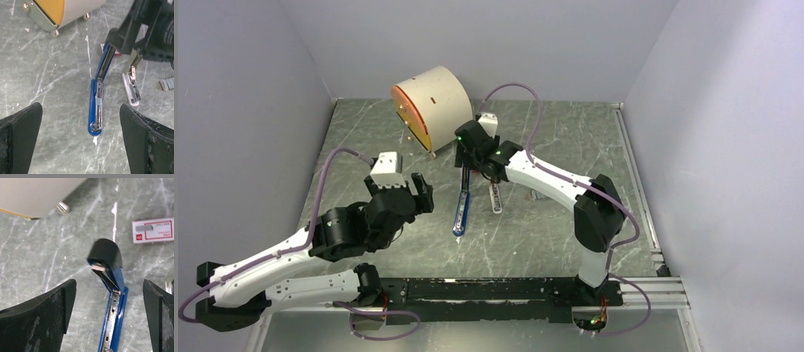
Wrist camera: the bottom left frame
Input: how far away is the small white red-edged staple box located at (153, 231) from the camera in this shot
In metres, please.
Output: 0.242 m.
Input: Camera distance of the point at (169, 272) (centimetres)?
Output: 24.9 cm.
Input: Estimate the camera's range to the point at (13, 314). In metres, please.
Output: 0.075 m.
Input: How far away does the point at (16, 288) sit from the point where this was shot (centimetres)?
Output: 38.9 cm.
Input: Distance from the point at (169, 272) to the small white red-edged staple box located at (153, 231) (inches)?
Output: 3.0 in.
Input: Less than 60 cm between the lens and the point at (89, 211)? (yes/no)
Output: Yes.
